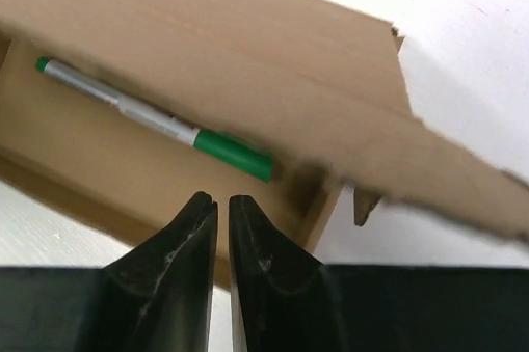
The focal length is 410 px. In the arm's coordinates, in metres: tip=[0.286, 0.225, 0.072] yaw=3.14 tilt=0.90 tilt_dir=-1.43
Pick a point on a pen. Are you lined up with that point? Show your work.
Pen: pixel (225, 147)
Spot straight below the gripper: (244, 188)
Error right in the picture ≈ -0.009 m
Error up in the picture ≈ 0.021 m
Picture right, in the arm's axes = (cos(yaw), sin(yaw)) = (cos(3.14), sin(3.14)) = (-1.000, 0.002)
Picture up, in the arm's axes = (-sin(yaw), cos(yaw)) = (-0.002, -1.000)
Move = error right * picture right + error up * picture up = -0.009 * (-1.000, 0.002) + 0.021 * (-0.002, -1.000) = (0.009, -0.021) m
Target = tip + move = (0.286, 0.225) + (0.009, -0.021) = (0.295, 0.204) m
Distance to move = sqrt(0.009^2 + (-0.021)^2) = 0.023 m
Lined up (within 0.02 m)? 0.023 >= 0.02, so no
